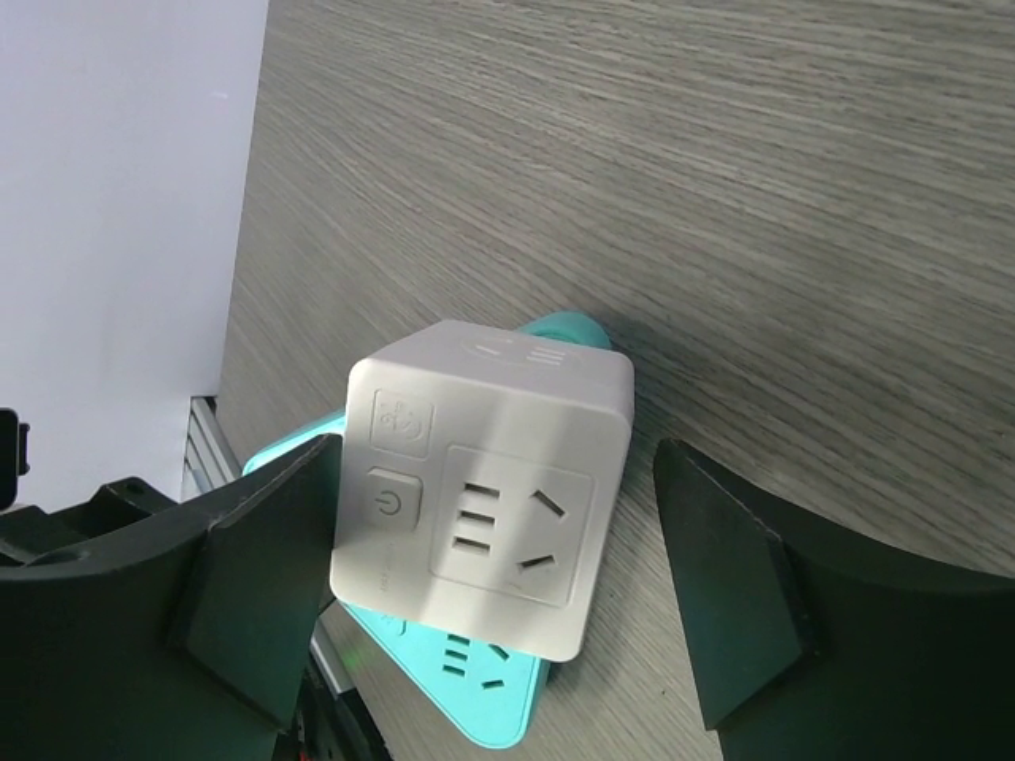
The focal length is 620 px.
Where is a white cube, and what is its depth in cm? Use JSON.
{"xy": [484, 508], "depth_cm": 12.6}
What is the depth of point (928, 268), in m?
0.135
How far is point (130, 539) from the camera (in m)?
0.084
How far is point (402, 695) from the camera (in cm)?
32.3
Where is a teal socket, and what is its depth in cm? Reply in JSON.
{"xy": [460, 673], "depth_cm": 20.9}
